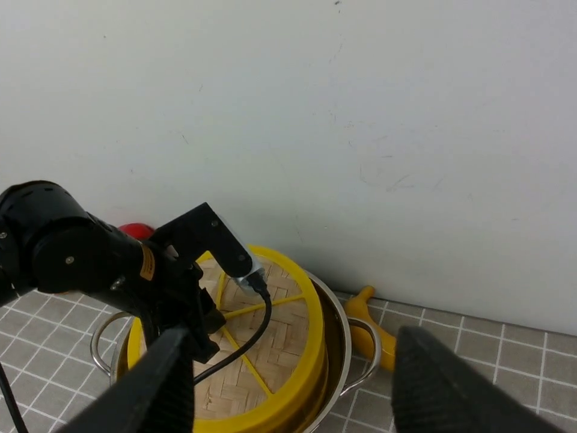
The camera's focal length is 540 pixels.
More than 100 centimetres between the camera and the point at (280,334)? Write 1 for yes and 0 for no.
0
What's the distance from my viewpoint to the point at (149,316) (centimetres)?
45.1
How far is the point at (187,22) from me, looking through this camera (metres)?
0.550
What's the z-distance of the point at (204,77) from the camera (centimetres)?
59.0
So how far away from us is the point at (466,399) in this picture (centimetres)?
8.5
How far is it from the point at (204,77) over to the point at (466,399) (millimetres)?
548
